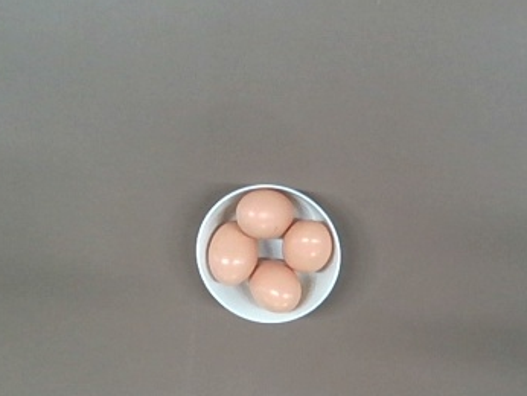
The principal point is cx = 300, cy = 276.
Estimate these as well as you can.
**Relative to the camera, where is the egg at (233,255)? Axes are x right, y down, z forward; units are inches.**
(-2.1, -0.7, 18.9)

